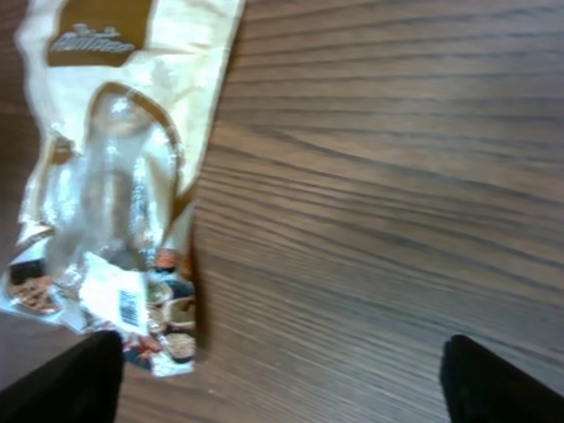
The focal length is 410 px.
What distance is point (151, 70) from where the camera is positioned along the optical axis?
0.666ft

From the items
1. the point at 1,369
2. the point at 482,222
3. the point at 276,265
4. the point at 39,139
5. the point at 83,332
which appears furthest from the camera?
the point at 1,369

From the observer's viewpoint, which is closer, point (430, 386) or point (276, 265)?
point (430, 386)

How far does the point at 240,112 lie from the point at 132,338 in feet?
0.47

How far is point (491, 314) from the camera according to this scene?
169 mm

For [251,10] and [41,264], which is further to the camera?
[41,264]

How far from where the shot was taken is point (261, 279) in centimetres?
21.9

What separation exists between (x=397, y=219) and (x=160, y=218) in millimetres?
131

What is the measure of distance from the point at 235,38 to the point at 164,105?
5.0cm

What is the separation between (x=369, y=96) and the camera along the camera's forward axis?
0.575 ft

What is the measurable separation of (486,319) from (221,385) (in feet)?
0.51

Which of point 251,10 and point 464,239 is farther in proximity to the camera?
point 251,10

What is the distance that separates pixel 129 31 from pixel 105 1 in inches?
1.09

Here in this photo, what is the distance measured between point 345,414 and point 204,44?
0.20 meters

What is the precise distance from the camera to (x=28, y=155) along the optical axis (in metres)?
0.29

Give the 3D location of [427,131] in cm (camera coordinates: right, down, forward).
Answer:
(6.0, -3.3, 16.7)

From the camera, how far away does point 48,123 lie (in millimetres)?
244

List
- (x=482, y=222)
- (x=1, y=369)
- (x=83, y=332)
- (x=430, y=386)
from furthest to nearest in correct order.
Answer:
(x=1, y=369), (x=83, y=332), (x=430, y=386), (x=482, y=222)

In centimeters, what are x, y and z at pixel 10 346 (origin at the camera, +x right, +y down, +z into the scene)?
(-23.3, 11.6, 35.5)

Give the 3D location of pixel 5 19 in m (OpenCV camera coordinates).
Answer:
(-0.191, -0.133, 0.280)

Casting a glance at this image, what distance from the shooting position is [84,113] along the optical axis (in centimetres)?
22.1

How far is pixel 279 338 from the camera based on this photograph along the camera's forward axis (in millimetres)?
220

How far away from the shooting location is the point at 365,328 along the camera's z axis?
19.6 centimetres
